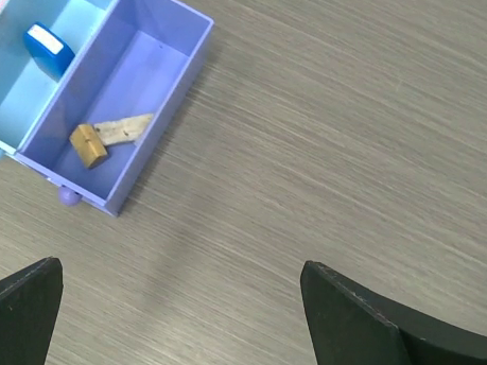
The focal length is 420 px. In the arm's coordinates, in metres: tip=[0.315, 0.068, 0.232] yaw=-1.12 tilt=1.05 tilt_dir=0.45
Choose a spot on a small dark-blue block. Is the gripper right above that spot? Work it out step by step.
Small dark-blue block: pixel (48, 49)
Going straight down, the gripper lands at: (180, 283)
Error right in the image ≈ -0.108 m
Error up in the image ≈ 0.181 m
Image right, in the arm's axes = (cos(yaw), sin(yaw)) = (cos(-1.12), sin(-1.12)) = (0.436, -0.900)
Image up, in the arm's axes = (-sin(yaw), cos(yaw)) = (0.900, 0.436)
Move = error right × image right + error up × image up = -0.108 × (0.436, -0.900) + 0.181 × (0.900, 0.436) = (0.116, 0.176) m
New position = tip + move = (0.315, 0.068) + (0.116, 0.176) = (0.431, 0.244) m
Distance to move = √(0.116² + 0.176²) = 0.211 m
Lined up (within 0.02 m)? 0.211 ≥ 0.02, so no
